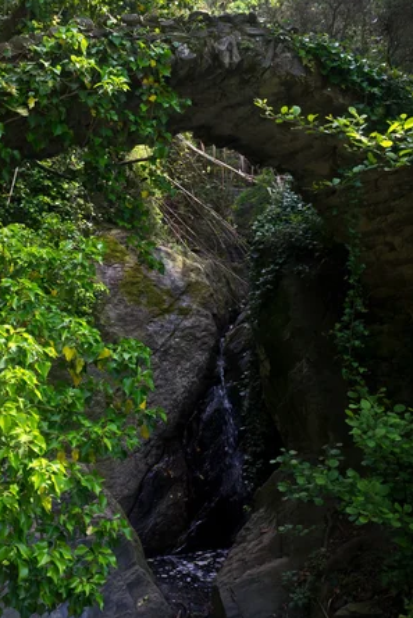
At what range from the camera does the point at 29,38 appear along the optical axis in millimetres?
4455

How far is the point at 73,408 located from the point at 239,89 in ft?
11.7

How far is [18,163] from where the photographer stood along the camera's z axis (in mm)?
4757

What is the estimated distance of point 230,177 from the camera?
10.4 m

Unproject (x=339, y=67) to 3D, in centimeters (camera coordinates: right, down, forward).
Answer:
(122, -221, 519)

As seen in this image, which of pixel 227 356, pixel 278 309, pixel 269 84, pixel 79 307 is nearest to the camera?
pixel 79 307

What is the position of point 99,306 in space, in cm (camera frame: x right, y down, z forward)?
(-135, -4, 726)

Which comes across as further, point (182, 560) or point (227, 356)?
point (227, 356)

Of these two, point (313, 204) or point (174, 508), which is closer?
point (313, 204)

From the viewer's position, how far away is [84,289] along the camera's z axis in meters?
3.51

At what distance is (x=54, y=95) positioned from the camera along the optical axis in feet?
14.4

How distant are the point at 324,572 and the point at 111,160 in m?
3.90

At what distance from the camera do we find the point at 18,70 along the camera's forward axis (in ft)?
14.1

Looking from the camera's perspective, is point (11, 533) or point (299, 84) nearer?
point (11, 533)

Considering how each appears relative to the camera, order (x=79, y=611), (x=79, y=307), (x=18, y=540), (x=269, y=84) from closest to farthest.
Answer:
1. (x=18, y=540)
2. (x=79, y=611)
3. (x=79, y=307)
4. (x=269, y=84)

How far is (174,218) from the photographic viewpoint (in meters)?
9.83

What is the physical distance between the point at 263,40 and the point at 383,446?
12.0 feet

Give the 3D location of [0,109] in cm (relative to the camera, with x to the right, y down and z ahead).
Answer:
(-157, -152, 432)

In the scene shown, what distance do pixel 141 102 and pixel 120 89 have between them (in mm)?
238

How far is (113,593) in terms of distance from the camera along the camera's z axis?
491cm

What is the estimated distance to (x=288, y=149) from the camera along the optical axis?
572 centimetres

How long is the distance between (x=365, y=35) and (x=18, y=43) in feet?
18.7

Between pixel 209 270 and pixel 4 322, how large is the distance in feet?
22.2
